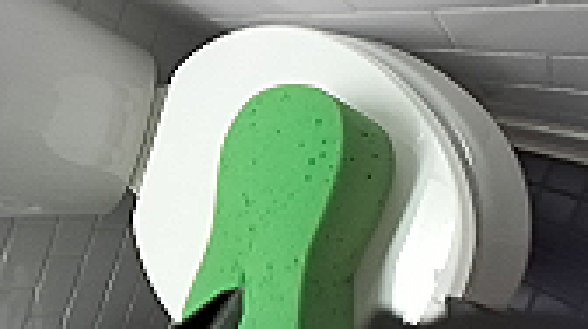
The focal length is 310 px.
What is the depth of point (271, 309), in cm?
18.1
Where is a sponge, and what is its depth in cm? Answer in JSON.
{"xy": [299, 201], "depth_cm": 18.0}
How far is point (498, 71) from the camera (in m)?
0.326
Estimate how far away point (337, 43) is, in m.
0.253
